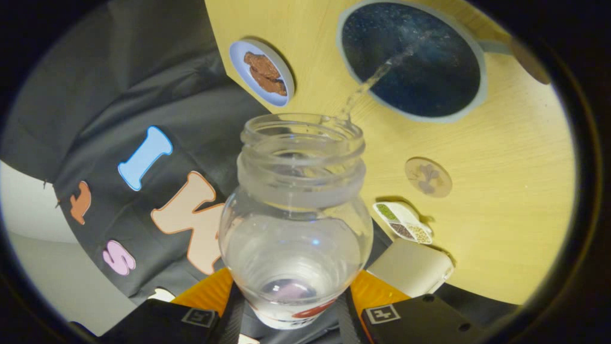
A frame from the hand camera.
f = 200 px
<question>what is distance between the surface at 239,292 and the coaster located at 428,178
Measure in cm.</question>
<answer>33.5cm.</answer>
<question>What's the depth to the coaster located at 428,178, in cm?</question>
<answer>29.6cm.</answer>
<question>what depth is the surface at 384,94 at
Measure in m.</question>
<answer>0.121m.</answer>
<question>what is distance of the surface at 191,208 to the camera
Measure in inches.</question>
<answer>25.1in.</answer>
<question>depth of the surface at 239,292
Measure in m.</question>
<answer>0.087m.</answer>
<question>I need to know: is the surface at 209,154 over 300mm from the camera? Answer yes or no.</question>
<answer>Yes.</answer>
